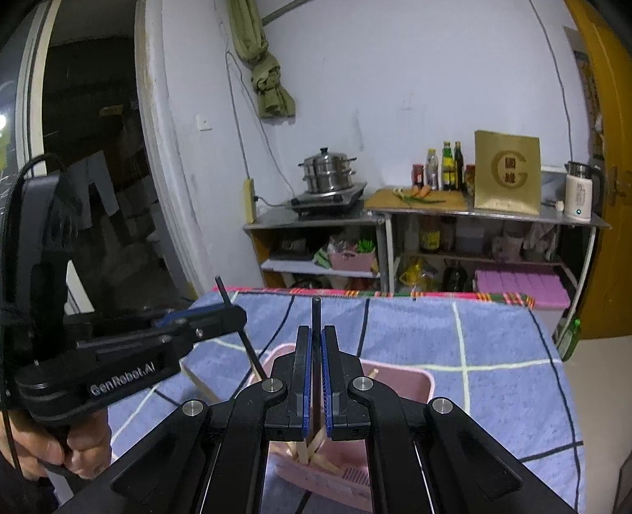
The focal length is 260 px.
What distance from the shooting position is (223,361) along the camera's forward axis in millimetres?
407

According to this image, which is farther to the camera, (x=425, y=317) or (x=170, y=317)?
(x=425, y=317)

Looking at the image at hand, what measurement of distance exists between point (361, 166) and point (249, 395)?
1.50 meters

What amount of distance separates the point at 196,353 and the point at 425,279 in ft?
4.14

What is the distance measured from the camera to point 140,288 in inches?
97.06

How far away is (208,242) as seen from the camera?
1.14 m

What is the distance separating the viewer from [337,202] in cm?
111.1

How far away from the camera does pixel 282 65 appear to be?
130.0cm

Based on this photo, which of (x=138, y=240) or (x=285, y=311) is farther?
(x=138, y=240)

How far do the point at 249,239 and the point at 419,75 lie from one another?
132.4cm

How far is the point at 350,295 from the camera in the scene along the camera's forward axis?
0.50 metres

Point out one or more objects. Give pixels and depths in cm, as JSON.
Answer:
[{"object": "pink basket", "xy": [417, 386], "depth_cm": 17.8}]

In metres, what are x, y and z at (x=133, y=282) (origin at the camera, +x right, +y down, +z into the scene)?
(-2.357, 0.301, 2.672)

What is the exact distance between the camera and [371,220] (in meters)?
1.03

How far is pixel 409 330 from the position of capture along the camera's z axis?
39.8 centimetres

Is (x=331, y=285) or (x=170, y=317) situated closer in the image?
(x=170, y=317)

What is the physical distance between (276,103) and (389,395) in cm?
162.3

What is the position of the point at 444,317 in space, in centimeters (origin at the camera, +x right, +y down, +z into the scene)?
(22.8, 10.5, 40.2)
